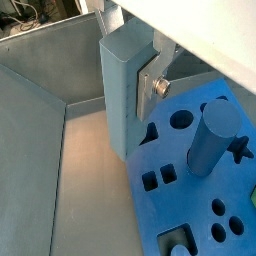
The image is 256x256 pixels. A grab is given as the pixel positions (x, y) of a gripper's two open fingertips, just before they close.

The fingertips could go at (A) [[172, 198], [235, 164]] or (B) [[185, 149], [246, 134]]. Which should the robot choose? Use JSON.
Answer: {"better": "B", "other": "slips"}

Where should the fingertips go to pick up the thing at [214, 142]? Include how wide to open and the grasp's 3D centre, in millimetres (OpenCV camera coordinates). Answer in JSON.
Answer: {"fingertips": [[191, 119], [237, 152]], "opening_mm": 62, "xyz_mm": [114, 7, 202]}

